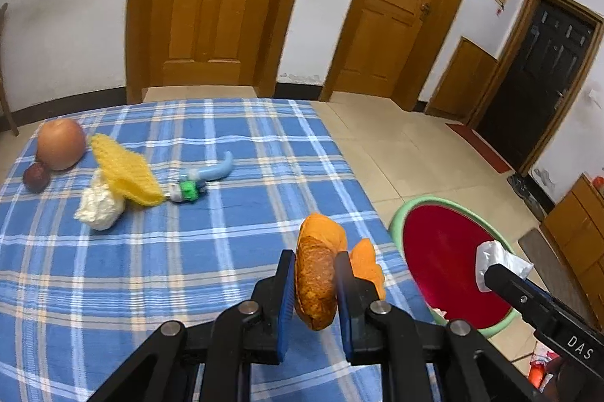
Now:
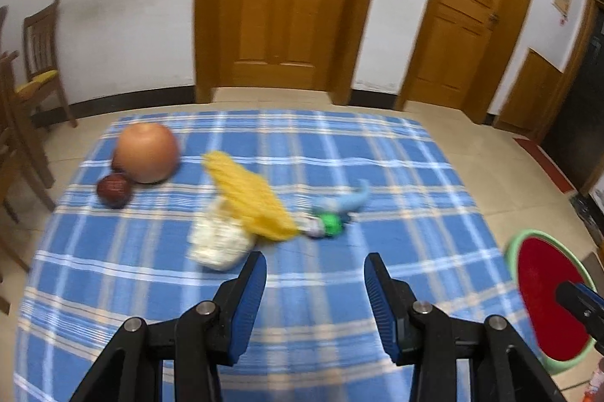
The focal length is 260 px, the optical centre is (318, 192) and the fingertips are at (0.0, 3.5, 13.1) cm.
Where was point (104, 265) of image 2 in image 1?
[27, 238]
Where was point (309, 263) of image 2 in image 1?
[170, 223]
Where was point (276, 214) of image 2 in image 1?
[141, 181]
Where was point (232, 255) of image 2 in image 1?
[102, 214]
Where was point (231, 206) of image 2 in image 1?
[103, 174]
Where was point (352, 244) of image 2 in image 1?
[210, 208]
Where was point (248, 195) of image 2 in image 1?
[115, 164]
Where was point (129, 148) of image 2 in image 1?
[45, 140]
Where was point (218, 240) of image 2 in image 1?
[95, 203]
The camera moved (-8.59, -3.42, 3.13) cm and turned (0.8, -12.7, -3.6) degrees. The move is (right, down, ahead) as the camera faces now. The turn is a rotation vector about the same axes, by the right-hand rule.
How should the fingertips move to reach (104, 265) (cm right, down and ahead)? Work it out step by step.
Same point in image 1: (27, 238)
Lens distortion: too large to triangulate
Estimated depth ≈ 17.2 cm
Right of the camera ≈ -19.7 cm
Down from the camera ≈ 6.8 cm
Offset = (right, down, depth) - fingertips = (-19.7, 6.8, 17.2) - (0.0, 3.5, 13.1) = (-19.7, 3.3, 4.1) cm
If I closed now, would that point be between the fingertips? no
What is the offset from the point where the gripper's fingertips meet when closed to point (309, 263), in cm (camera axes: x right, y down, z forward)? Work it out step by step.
Same point in image 1: (170, 223)
Lens distortion: too large to triangulate
Estimated depth ≈ 21.8 cm
Right of the camera ≈ -0.8 cm
Down from the camera ≈ 6.1 cm
Offset = (right, down, depth) - fingertips = (-0.8, 6.1, 21.8) - (0.0, 3.5, 13.1) = (-0.8, 2.6, 8.7) cm
If I closed now, would that point be between the fingertips? no
